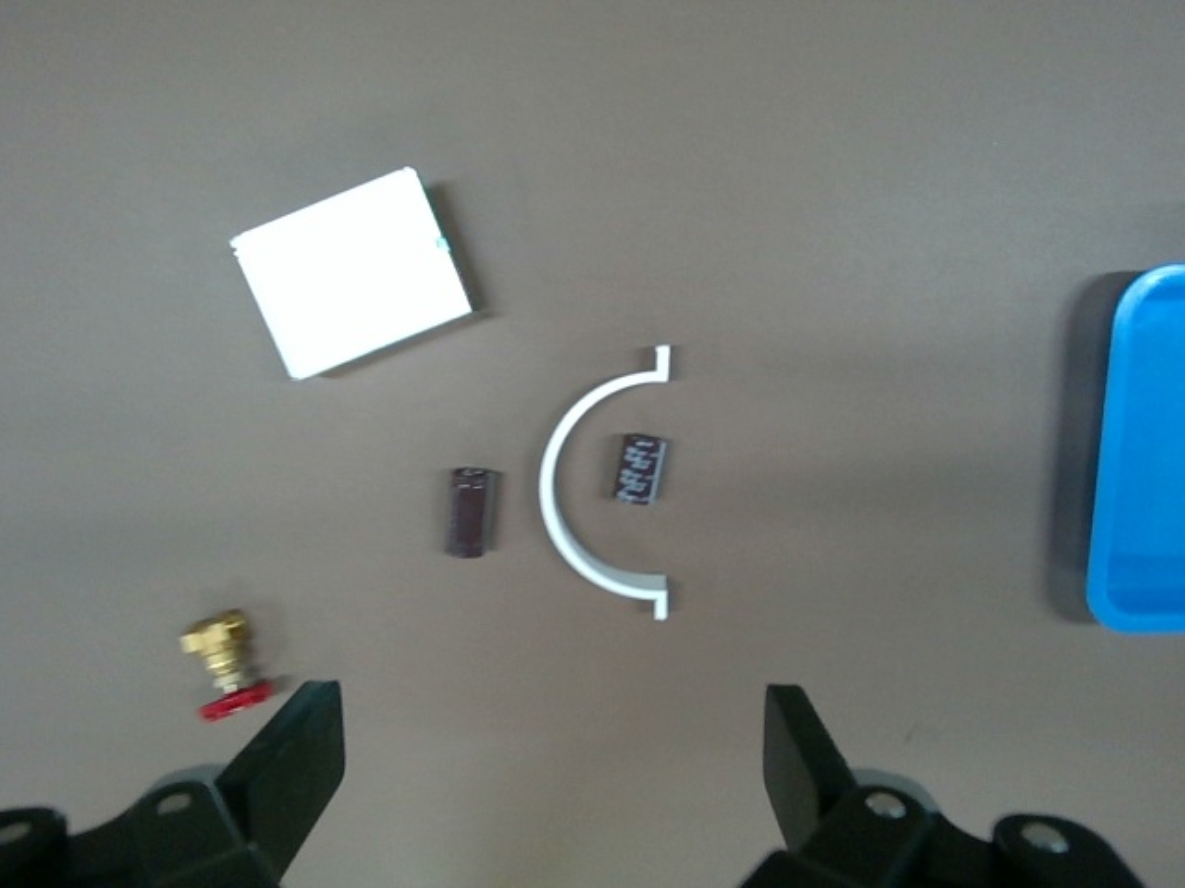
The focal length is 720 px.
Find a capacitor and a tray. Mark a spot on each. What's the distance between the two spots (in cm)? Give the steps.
Capacitor: at (639, 465), depth ≈ 50.7 cm
Tray: at (1135, 461), depth ≈ 52.7 cm
Offset across the image ≈ 37.0 cm
Depth offset = 52.7 - 50.7 = 2.0 cm
Straight-line distance = sqrt(offset across the image^2 + depth offset^2) = sqrt(37.0^2 + 2.0^2) = 37.1 cm
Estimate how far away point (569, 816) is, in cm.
58.8
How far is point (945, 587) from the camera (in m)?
0.549
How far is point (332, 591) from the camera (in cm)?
55.3
